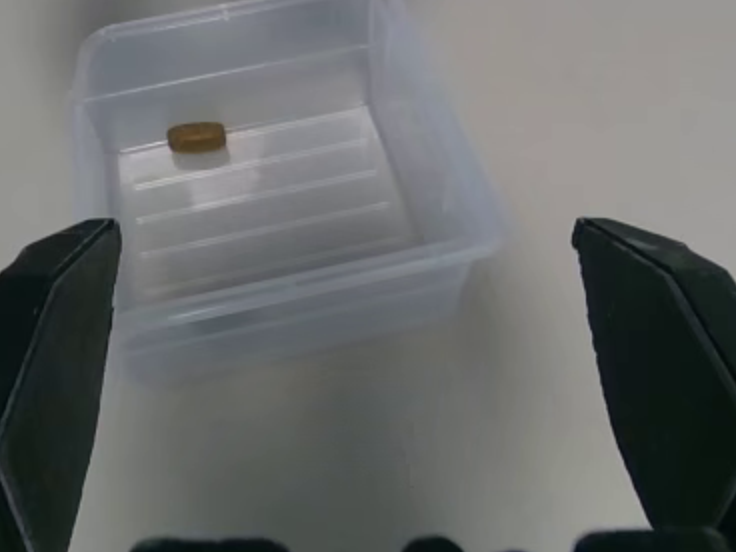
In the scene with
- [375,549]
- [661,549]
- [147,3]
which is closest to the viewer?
[661,549]

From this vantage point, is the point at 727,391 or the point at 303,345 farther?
the point at 303,345

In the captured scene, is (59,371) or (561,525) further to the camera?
(561,525)

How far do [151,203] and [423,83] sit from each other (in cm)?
9.3

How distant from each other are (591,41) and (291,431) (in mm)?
177

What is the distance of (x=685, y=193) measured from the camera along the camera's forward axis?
25.1 cm

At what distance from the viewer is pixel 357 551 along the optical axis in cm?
19.5

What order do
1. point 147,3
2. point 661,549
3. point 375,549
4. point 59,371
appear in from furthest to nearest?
1. point 147,3
2. point 375,549
3. point 59,371
4. point 661,549

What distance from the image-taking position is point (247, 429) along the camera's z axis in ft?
0.686

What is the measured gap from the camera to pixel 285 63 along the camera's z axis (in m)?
0.265

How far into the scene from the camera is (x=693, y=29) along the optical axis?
28.8cm

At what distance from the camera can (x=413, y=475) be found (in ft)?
0.671

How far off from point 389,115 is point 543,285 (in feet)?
0.241

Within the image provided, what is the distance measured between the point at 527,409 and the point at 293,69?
0.443ft

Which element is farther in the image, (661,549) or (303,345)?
(303,345)

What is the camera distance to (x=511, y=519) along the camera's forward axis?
0.200m

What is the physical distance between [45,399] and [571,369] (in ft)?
0.530

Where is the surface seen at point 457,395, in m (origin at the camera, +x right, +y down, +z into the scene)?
(0.023, 0.031, 0.216)

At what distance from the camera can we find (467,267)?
0.226 meters

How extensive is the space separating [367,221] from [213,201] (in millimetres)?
49

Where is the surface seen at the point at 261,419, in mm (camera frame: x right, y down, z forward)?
(-29, 38, 210)

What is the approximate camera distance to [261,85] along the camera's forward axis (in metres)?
0.263

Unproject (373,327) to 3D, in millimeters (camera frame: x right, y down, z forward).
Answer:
(1, 14, 222)
